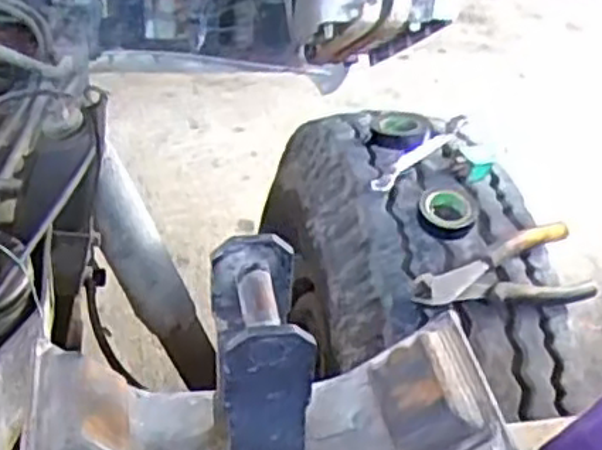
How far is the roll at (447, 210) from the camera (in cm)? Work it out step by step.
Edges: (417, 213), (477, 213)
True size parallel to the image plane ≈ 5.4 cm
Apparent size = 477 − 417 = 60 px
Focal length ≈ 820 px
Distance from the camera = focal length × true size / apparent size = 820 × 5.4 / 60 = 73.8 cm
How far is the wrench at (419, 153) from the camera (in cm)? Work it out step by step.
Edges: (371, 190), (467, 120)
True size parallel to the image plane ≈ 11.7 cm
Apparent size = √((467 − 371)² + (190 − 120)²) = 119 px
Distance from the camera = focal length × true size / apparent size = 820 × 11.7 / 119 = 80.6 cm
